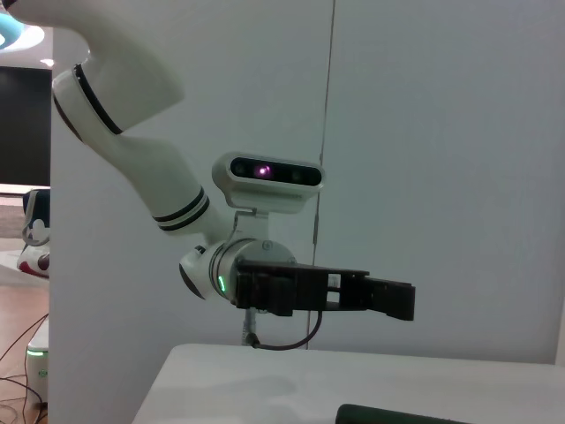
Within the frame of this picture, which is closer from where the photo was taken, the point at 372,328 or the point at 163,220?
the point at 163,220

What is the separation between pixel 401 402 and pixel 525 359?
281 millimetres

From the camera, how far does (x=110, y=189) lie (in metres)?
0.769

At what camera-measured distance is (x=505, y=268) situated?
799 millimetres

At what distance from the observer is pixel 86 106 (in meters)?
0.420

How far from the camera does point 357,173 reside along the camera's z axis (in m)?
0.773

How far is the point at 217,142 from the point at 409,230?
1.008ft

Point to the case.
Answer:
(397,413)

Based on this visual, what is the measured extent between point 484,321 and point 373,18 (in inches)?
18.59

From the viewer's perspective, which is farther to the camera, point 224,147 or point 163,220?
point 224,147

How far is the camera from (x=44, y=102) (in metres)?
4.940

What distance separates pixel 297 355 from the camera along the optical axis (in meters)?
0.774

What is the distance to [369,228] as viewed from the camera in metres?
0.786

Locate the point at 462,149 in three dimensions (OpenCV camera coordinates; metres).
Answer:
(0.249, -0.092, 0.771)

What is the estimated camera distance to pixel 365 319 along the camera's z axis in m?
0.809

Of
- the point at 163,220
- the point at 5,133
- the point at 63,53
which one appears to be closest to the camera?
the point at 163,220

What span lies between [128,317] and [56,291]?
11.1cm

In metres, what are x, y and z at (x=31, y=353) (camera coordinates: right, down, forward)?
(-0.898, 0.490, 1.886)
